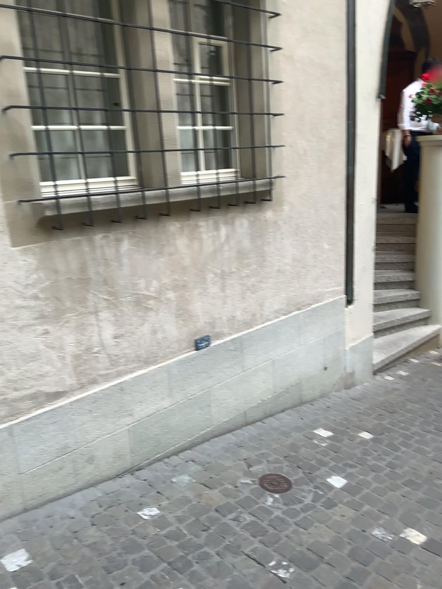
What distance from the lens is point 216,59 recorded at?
9.97ft

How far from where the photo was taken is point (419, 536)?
236 centimetres

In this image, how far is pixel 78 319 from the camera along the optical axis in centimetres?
244

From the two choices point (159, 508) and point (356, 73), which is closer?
point (159, 508)

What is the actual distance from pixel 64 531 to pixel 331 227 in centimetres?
273

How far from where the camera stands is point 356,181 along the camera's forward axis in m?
3.94

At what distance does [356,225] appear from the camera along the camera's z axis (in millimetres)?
4020

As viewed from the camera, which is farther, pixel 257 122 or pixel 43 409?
pixel 257 122

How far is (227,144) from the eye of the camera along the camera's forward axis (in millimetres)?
3193

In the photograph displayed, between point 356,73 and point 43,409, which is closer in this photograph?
point 43,409

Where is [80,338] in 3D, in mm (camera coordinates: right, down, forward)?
(-703, 253, 2467)

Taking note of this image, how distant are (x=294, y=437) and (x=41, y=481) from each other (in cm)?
162

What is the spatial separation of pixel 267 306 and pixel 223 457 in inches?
42.0

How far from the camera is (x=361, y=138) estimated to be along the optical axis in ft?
12.7

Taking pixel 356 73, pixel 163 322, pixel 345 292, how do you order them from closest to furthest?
pixel 163 322, pixel 356 73, pixel 345 292

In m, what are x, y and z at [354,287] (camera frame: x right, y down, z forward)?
(1.13, 0.00, 4.12)

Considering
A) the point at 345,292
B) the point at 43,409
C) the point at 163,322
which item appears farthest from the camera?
the point at 345,292

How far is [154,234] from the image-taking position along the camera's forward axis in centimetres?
269

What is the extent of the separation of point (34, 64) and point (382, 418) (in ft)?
10.5

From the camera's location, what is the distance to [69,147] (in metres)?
2.38

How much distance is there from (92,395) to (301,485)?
1254mm

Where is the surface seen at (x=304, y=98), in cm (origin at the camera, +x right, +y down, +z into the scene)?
(58, -130, 336)

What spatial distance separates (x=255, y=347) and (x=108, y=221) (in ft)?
4.65
